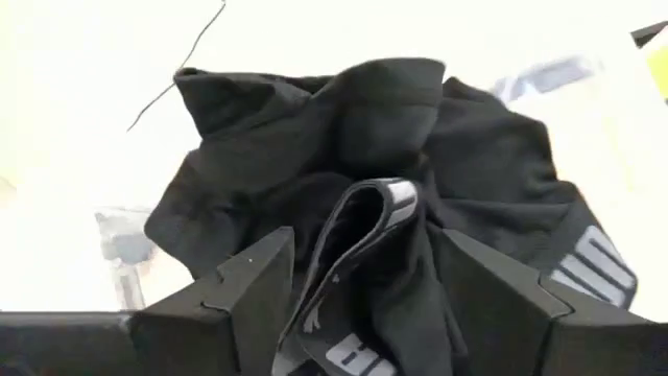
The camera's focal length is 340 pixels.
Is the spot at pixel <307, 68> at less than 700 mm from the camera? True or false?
true
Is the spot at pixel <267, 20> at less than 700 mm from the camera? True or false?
true
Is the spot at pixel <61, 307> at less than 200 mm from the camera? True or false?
false
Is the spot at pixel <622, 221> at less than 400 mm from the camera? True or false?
true
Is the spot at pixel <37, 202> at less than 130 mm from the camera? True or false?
false
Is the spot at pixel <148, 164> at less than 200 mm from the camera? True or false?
false
